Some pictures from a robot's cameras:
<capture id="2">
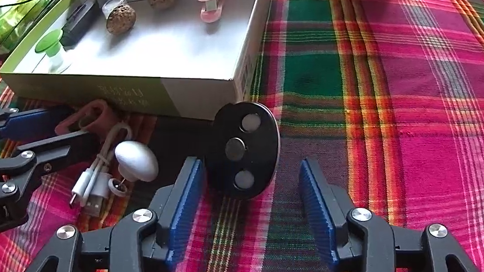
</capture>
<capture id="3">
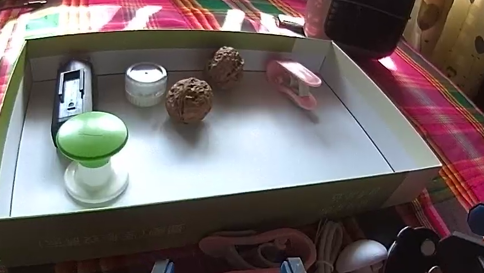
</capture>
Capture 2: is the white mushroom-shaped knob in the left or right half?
left
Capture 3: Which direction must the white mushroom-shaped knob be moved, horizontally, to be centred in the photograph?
left
